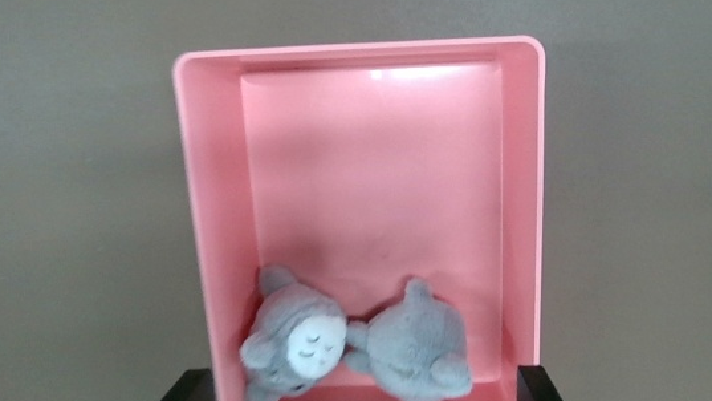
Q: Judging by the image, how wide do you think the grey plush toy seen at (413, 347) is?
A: I'd put it at 86 mm.
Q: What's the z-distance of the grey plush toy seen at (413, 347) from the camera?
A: It's 408 mm away.
